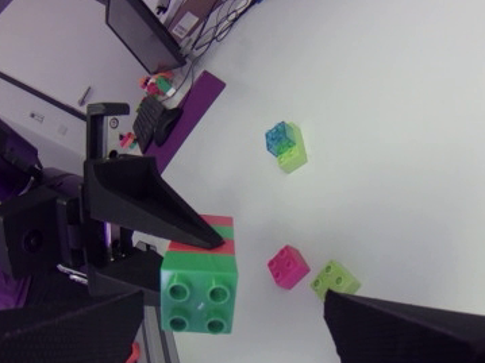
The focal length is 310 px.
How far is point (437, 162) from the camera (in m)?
0.23
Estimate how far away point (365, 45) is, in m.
0.35
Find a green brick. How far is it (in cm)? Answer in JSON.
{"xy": [197, 274], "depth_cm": 12.0}
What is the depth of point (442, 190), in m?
0.22
